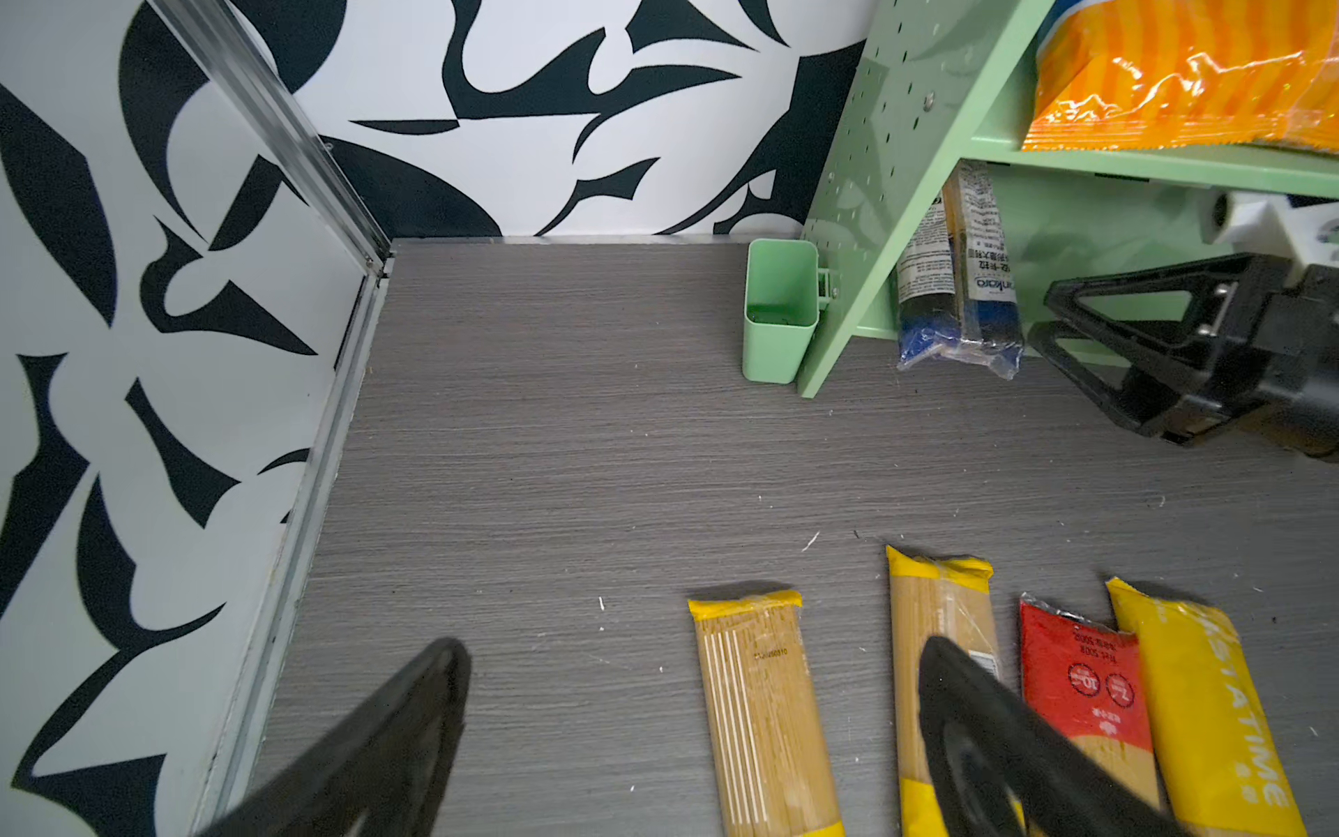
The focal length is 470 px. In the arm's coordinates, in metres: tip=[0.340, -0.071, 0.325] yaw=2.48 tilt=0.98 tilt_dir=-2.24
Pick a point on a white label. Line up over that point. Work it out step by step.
White label: at (927, 257)
Where the gripper would land: (672, 682)
Gap right in the image ≈ 0.191 m
Gap up in the image ≈ 0.263 m
Image right, in the arm's axes = (cos(yaw), sin(yaw)) = (cos(2.48), sin(2.48)) = (-0.789, 0.614)
Image up, in the arm's axes = (-sin(yaw), cos(yaw)) = (-0.614, -0.789)
Move = gap right × image right + gap up × image up = 0.191 × (-0.789, 0.614) + 0.263 × (-0.614, -0.789) = (-0.312, -0.090) m
New position = tip + move = (0.340, -0.071) + (-0.312, -0.090) = (0.028, -0.161) m
Distance to move = √((-0.312)² + (-0.090)²) = 0.325 m
Lined up already (within 0.02 m)? 0.325 ≥ 0.02, so no
